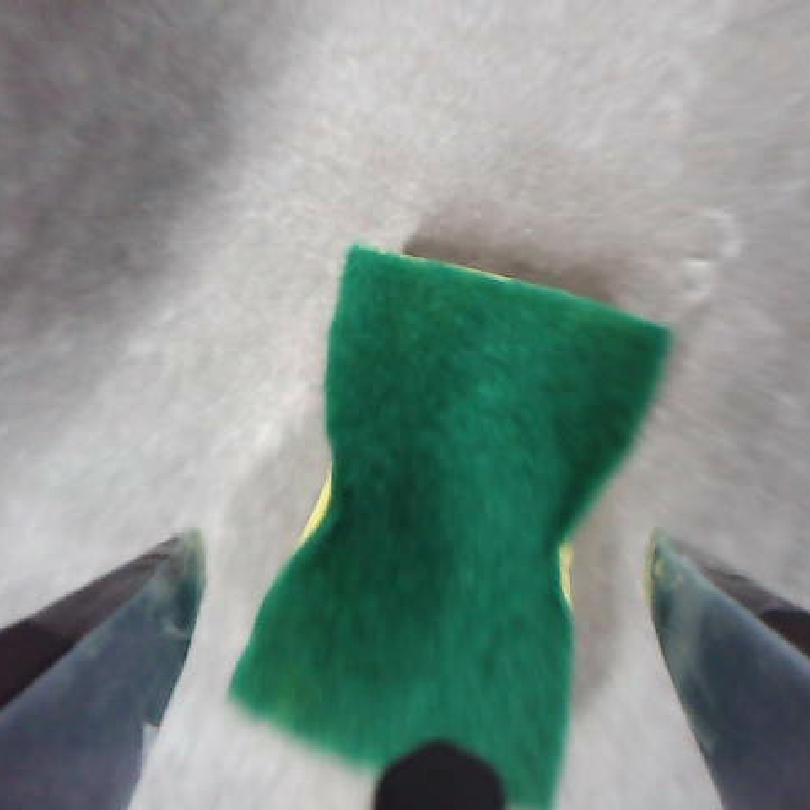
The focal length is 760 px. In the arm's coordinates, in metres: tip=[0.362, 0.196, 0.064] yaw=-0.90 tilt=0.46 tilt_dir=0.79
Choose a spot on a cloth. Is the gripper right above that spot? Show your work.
Cloth: at (458, 523)
Going straight down, the gripper lands at: (430, 540)
Offset right in the picture ≈ 0.006 m
Offset up in the picture ≈ 0.003 m
Picture right, in the arm's axes = (cos(yaw), sin(yaw)) = (cos(-0.90), sin(-0.90)) = (0.622, -0.783)
Picture up, in the arm's axes = (-sin(yaw), cos(yaw)) = (0.783, 0.622)
Move = offset right * picture right + offset up * picture up = 0.006 * (0.622, -0.783) + 0.003 * (0.783, 0.622) = (0.006, -0.003) m
Goal = tip + move = (0.362, 0.196) + (0.006, -0.003) = (0.368, 0.193) m
Distance to move = sqrt(0.006^2 + (-0.003)^2) = 0.007 m
Lined up (within 0.02 m)? 0.007 < 0.02, so yes
